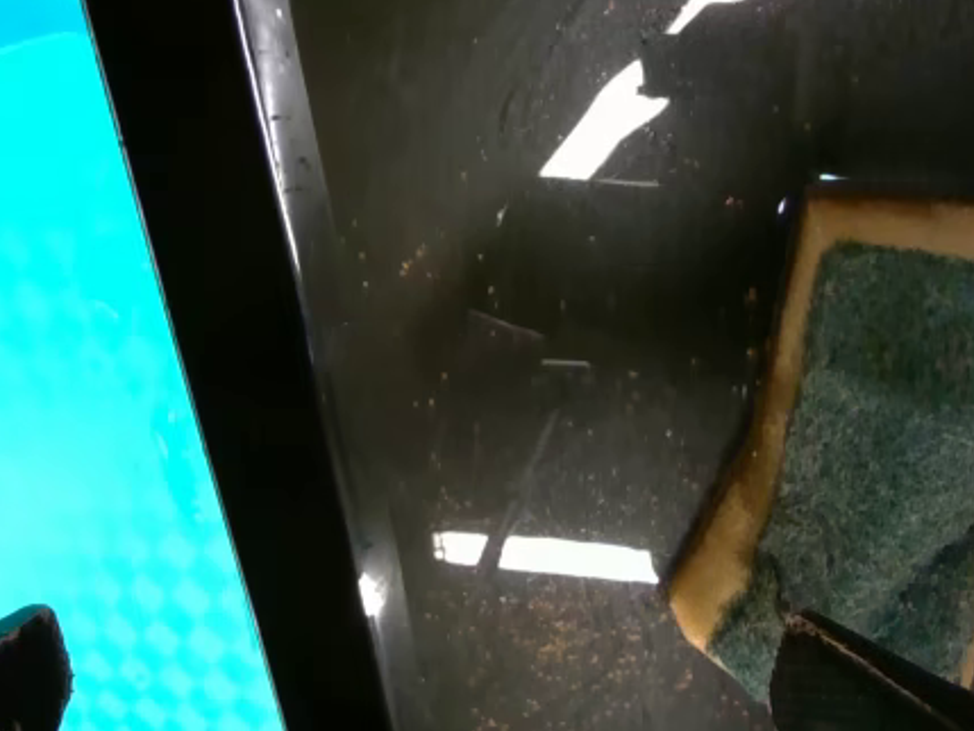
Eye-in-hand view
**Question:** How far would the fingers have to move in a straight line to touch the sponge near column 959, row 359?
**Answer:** About 9.1 centimeters from the sponge near column 959, row 359.

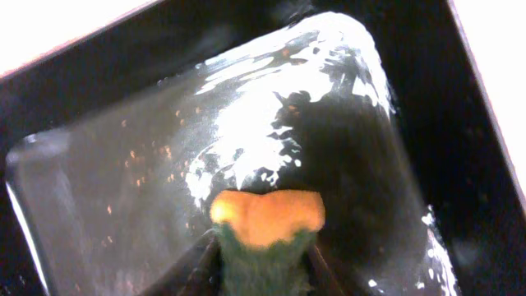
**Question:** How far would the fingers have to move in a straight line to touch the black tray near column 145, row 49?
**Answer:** About 8.1 centimeters from the black tray near column 145, row 49.

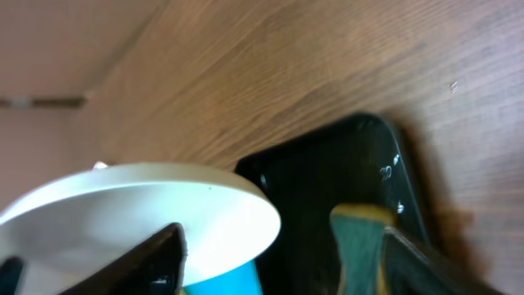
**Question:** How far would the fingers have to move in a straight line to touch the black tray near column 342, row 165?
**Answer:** About 18.4 centimeters from the black tray near column 342, row 165.

